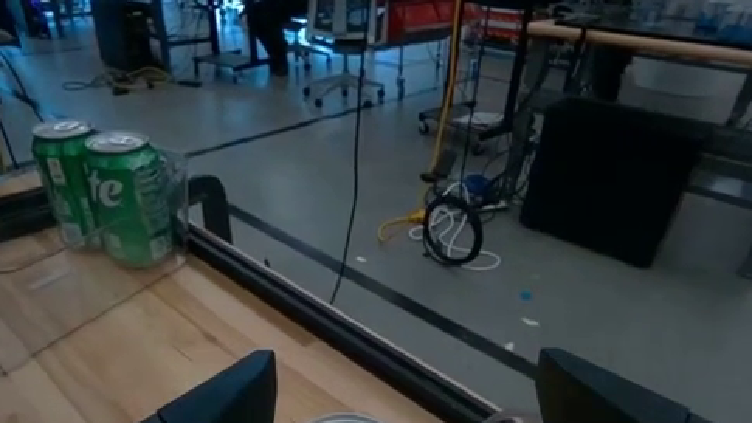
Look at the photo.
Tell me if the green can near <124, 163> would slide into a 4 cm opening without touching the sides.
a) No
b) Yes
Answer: a
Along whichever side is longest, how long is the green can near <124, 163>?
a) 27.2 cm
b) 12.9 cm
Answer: b
